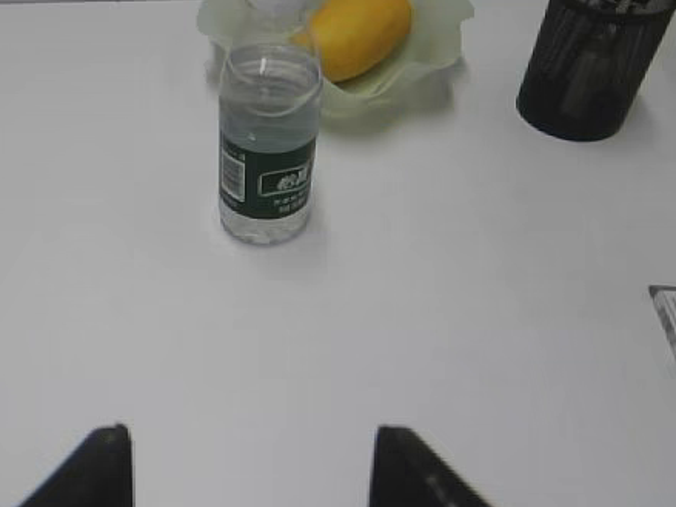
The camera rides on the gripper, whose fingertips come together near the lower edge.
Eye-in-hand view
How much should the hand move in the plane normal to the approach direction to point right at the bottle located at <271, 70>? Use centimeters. 1.6 right, then 3.4 up
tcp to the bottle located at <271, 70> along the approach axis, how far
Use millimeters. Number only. 317
